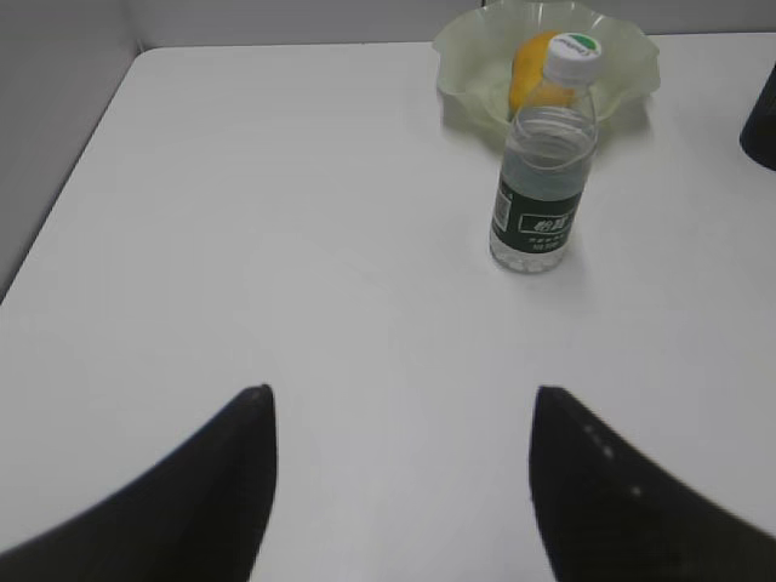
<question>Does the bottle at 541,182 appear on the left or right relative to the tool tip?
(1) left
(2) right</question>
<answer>(2)</answer>
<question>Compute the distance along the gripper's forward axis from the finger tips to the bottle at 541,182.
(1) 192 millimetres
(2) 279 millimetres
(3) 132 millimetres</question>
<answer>(2)</answer>
